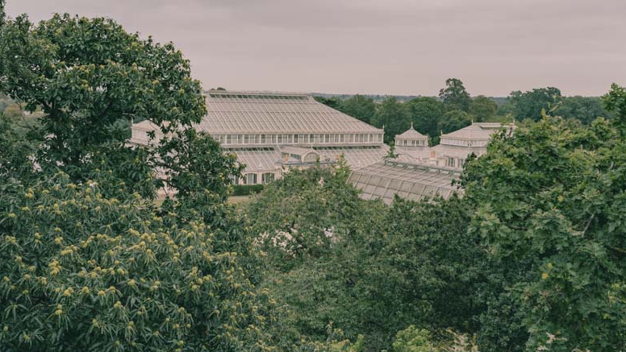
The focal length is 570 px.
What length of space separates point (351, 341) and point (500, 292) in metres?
5.43

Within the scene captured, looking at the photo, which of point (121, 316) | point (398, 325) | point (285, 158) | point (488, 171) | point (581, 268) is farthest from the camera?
point (285, 158)

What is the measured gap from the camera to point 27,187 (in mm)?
12836

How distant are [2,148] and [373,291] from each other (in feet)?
40.1

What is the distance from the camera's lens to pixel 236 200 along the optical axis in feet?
205

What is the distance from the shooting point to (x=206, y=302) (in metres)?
11.1

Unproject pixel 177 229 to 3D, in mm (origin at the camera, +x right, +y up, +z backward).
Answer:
(-3239, -1276, -13761)

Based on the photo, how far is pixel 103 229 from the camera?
466 inches

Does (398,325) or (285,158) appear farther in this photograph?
(285,158)

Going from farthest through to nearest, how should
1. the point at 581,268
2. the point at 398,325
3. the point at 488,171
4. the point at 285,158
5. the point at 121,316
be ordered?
the point at 285,158 → the point at 398,325 → the point at 488,171 → the point at 581,268 → the point at 121,316

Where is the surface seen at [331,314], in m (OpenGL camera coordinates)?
(0.67, -4.85, -19.98)

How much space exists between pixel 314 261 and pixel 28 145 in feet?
45.6

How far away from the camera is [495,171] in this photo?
15030 millimetres

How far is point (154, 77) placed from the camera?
594 inches

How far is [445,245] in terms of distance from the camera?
1978 centimetres

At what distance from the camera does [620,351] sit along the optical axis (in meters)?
13.4

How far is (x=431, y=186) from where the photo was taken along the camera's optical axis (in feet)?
119

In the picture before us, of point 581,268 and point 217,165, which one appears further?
point 217,165

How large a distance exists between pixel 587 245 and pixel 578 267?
60 cm

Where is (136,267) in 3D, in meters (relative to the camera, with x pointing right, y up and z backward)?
(-3.19, -1.65, -10.43)

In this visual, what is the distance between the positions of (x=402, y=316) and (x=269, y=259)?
28.5 ft

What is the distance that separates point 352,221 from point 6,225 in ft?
55.3
